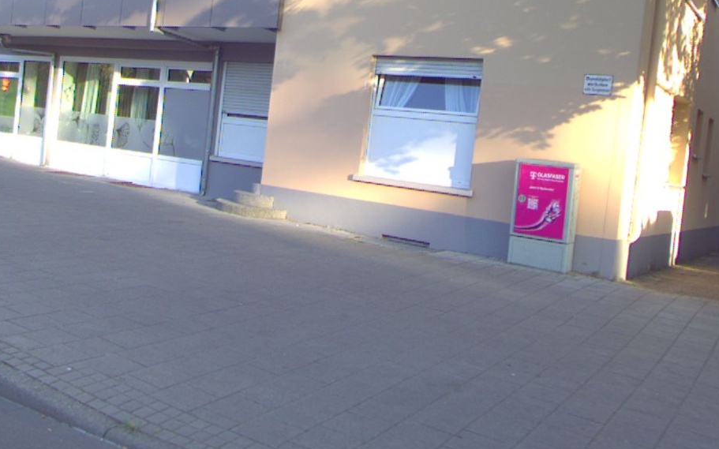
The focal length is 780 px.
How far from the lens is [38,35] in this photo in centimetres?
1745

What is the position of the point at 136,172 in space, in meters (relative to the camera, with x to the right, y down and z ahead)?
(-4.85, -1.08, 16.55)

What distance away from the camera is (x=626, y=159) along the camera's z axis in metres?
10.1

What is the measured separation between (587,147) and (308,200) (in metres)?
4.33

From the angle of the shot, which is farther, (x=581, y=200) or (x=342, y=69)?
(x=342, y=69)

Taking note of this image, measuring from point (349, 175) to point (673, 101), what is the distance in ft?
16.4

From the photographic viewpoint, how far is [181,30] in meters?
14.1

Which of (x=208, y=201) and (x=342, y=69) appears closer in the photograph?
(x=342, y=69)

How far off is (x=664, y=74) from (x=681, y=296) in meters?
3.29

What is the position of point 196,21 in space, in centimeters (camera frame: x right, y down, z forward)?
(-288, -343, 1331)

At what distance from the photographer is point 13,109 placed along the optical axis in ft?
61.7

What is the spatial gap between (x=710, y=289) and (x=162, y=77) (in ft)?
35.7

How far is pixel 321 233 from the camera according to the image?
37.8 feet

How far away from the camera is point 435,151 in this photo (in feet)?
37.8

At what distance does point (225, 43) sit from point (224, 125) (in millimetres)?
1561

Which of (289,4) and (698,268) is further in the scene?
(698,268)

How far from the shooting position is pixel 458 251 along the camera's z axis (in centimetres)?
1114

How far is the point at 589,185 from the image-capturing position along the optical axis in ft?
33.8

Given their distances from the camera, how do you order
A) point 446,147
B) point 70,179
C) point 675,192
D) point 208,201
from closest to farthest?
point 446,147 → point 675,192 → point 208,201 → point 70,179

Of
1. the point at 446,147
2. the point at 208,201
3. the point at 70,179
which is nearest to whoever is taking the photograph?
the point at 446,147

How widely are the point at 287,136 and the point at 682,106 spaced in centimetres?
683

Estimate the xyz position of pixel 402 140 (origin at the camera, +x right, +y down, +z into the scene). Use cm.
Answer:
(62, -123, 1174)

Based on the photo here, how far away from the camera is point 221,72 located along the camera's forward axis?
1505 cm
